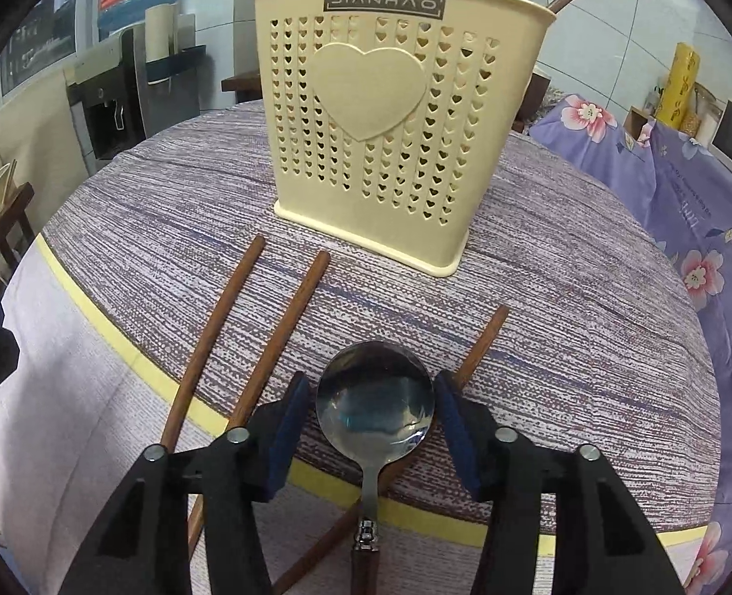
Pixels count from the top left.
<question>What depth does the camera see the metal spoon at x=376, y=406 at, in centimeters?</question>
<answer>About 10.5 centimeters from the camera.</answer>
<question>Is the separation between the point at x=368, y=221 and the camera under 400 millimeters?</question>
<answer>yep</answer>
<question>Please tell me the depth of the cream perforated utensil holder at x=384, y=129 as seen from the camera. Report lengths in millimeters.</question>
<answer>123 millimeters or so.</answer>
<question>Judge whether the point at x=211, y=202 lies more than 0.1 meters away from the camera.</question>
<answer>yep</answer>
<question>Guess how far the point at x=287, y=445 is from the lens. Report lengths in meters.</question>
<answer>Roughly 0.084 meters from the viewpoint.</answer>
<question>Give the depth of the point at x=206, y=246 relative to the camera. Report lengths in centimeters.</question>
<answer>About 17.6 centimeters from the camera.</answer>
